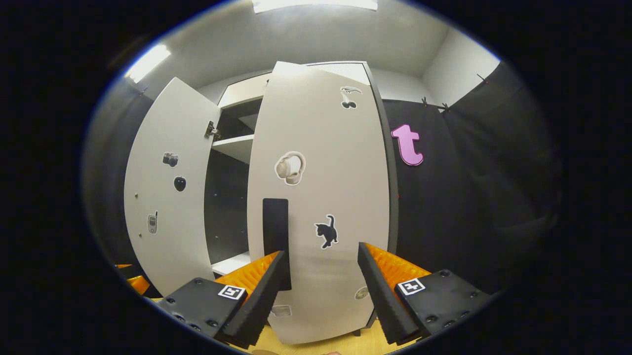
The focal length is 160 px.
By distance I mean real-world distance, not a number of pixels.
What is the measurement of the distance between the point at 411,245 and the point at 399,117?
2.863 feet

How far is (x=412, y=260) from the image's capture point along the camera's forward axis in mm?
658

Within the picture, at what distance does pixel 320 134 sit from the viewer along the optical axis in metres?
0.31

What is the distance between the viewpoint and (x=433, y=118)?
0.78 meters

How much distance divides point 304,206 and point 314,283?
0.19 meters

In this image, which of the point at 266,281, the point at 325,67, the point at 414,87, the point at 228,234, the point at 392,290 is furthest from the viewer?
the point at 414,87

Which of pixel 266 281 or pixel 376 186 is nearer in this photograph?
pixel 266 281

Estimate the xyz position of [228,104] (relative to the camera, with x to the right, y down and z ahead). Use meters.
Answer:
(-0.305, -0.301, 0.421)

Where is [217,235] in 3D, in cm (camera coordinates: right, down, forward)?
(-34.5, 21.5, 43.9)

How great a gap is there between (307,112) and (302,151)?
0.10 m

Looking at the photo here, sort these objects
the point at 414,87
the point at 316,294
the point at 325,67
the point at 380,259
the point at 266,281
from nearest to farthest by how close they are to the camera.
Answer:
the point at 266,281 < the point at 380,259 < the point at 316,294 < the point at 325,67 < the point at 414,87

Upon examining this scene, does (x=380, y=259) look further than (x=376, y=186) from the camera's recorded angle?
No

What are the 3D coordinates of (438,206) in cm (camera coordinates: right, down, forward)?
(68.4, 16.2, 68.3)

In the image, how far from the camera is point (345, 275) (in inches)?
10.32

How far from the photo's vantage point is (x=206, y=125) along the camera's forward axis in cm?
37.2

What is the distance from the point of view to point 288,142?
29.4 centimetres

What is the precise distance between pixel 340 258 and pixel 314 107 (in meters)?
0.36

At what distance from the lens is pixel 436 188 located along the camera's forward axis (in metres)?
0.70

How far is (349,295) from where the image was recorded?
250 millimetres

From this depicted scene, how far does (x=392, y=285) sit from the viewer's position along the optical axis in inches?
2.71

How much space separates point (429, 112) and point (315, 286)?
4.082 feet

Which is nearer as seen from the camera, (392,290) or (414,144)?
(392,290)

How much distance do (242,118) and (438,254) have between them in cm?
128.1
